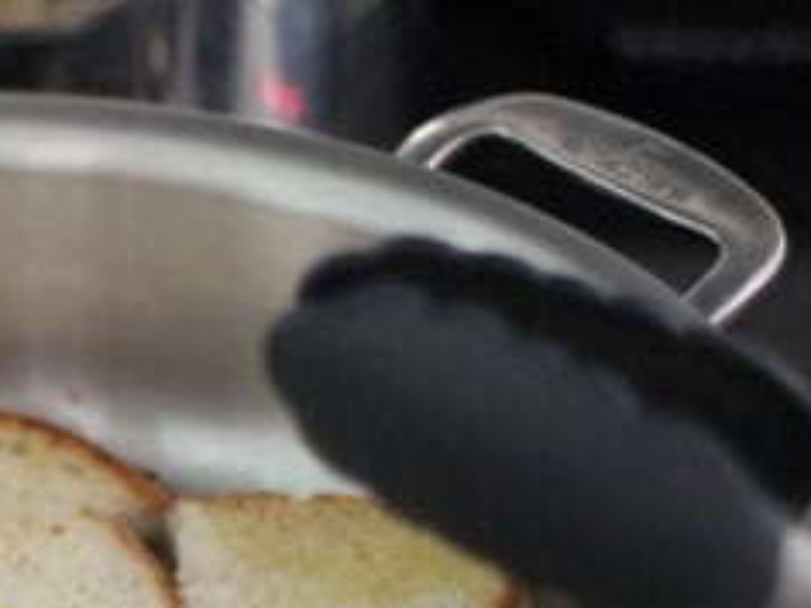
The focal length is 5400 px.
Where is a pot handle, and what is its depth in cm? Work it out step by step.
Position in the image: (630, 183)
Opposite edges: (448, 111), (781, 255)
Size in pixels = sqrt((781 - 448)**2 + (255 - 111)**2) = 363 px
Actual size ~ 7.0 cm
Depth = focal length * actual size / size in pixels = 5400 * 7.0 / 363 = 104.1 cm
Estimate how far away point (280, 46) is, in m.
1.171
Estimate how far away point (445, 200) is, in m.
1.050
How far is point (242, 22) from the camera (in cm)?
116.6
